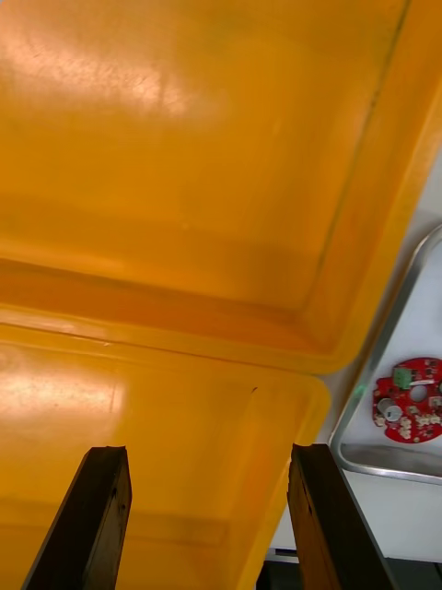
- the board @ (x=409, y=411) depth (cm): 35
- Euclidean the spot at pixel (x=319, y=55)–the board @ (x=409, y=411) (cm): 32
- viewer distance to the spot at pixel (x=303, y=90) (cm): 26
